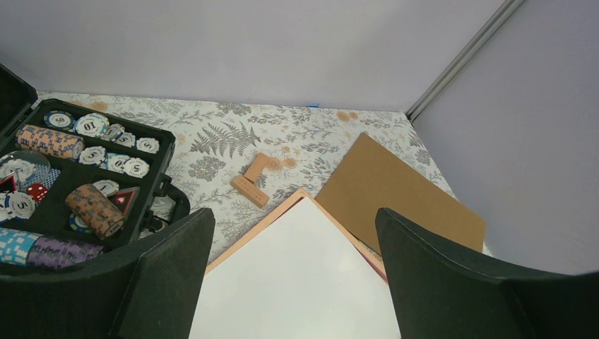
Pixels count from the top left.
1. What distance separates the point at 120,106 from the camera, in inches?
Close to 23.4 in.
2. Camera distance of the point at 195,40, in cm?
I'd estimate 55.7 cm.
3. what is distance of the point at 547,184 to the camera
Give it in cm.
I'd say 69.4 cm.
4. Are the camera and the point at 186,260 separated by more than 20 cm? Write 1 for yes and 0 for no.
0
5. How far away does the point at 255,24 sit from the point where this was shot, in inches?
22.3 in.
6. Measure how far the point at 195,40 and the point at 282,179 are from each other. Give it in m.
0.311 m or so.
